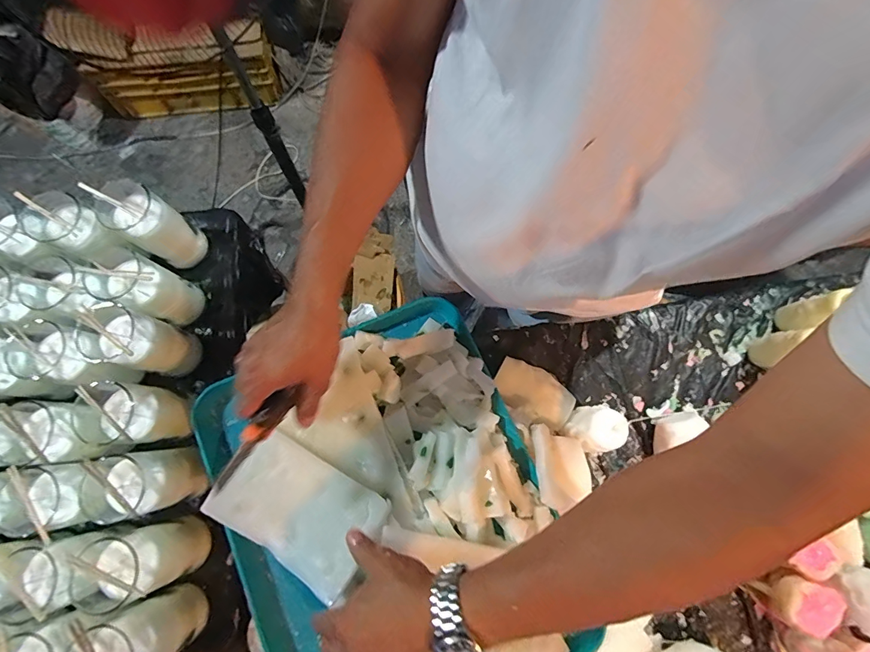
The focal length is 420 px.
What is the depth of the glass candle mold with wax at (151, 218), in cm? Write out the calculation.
Edge pixels: (78, 183), (195, 266)
True span ~ 19.8 cm
Span in the image = sqrt((195 - 78)**2 + (266 - 183)**2) = 143 px
Distance = focal length * true span / span in the image = 420 * 19.8 / 143 = 58.2 cm
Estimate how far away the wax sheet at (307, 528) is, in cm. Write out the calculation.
Edge pixels: (213, 489), (346, 590)
True span ~ 18.5 cm
Span in the image = sqrt((346 - 213)**2 + (590 - 489)**2) = 167 px
Distance = focal length * true span / span in the image = 420 * 18.5 / 167 = 46.5 cm
